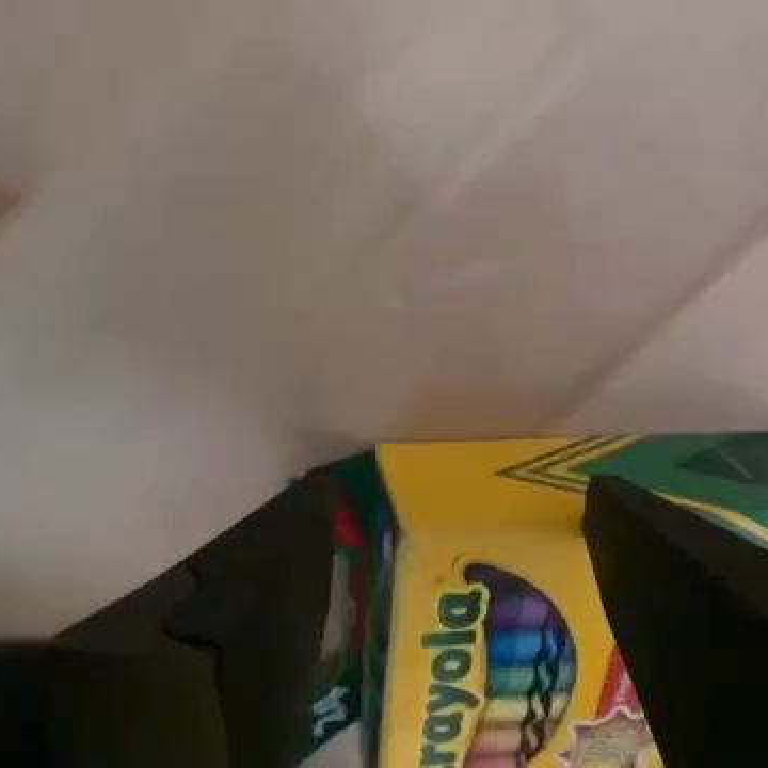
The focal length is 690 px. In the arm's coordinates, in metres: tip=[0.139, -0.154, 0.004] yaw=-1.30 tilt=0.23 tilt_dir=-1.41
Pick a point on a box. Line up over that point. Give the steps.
Box: pixel (487, 619)
Going straight down, the gripper lands at: (466, 510)
Error right in the image ≈ 0.003 m
Error up in the image ≈ -0.016 m
Image right, in the arm's axes = (cos(yaw), sin(yaw)) = (cos(-1.30), sin(-1.30)) = (0.267, -0.964)
Image up, in the arm's axes = (-sin(yaw), cos(yaw)) = (0.964, 0.267)
Move = error right × image right + error up × image up = 0.003 × (0.267, -0.964) + (-0.016) × (0.964, 0.267) = (-0.015, -0.007) m
Goal = tip + move = (0.139, -0.154) + (-0.015, -0.007) = (0.124, -0.161) m
Length of the move = √((-0.015)² + (-0.007)²) = 0.017 m
Lined up to begin with (within 0.02 m)? 0.017 < 0.02, so yes
